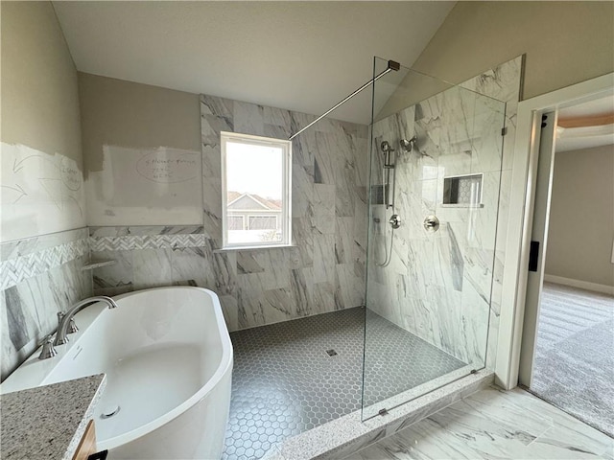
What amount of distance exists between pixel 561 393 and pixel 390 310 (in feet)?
4.49

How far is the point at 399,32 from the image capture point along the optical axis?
2.21 meters

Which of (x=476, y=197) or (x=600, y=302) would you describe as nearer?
(x=476, y=197)

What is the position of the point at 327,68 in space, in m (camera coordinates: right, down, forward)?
(0.20, -1.53, 2.39)

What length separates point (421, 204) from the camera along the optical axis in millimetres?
2424

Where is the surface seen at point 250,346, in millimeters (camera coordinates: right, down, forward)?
(-532, 1104, 2395)

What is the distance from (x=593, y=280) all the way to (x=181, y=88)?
20.9 feet

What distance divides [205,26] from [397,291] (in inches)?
115

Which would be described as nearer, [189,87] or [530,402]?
[530,402]

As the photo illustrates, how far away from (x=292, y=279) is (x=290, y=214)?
765 millimetres

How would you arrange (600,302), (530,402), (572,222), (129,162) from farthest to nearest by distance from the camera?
(572,222) → (600,302) → (129,162) → (530,402)

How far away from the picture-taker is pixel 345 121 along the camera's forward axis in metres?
3.11

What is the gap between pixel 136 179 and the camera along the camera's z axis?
7.41 ft

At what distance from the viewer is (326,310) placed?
3191 mm

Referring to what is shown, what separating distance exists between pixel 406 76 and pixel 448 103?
0.43m

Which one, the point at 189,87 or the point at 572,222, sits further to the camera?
the point at 572,222

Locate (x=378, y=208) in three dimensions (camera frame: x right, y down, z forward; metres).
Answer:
(0.75, -0.23, 2.67)

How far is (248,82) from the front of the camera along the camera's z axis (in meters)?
2.37

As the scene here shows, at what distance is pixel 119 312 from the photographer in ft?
6.66

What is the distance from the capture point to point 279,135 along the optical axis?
2777 millimetres

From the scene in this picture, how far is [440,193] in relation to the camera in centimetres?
228

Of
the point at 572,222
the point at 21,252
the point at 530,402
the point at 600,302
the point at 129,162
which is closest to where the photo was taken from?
the point at 21,252

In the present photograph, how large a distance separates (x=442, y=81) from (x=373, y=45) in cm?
70
